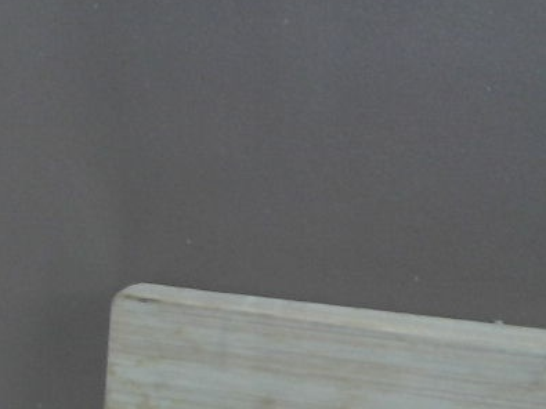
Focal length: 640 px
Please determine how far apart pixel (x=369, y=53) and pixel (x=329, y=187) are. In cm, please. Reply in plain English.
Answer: Approximately 3.9 cm.
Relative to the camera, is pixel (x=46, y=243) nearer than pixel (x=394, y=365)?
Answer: No.
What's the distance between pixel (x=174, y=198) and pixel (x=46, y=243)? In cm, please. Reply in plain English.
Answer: They're about 4.3 cm apart.
